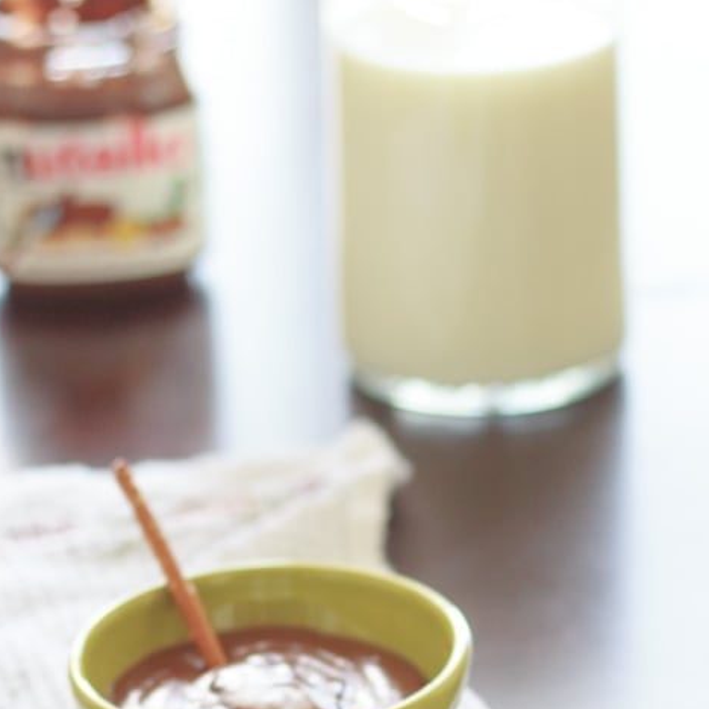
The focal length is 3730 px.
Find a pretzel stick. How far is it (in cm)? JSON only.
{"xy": [173, 571], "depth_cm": 101.4}
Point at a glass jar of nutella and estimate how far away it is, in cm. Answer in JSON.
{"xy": [87, 141], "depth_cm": 131.5}
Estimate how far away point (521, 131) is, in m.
1.200
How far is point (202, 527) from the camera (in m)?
1.181
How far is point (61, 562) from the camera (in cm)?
117.0
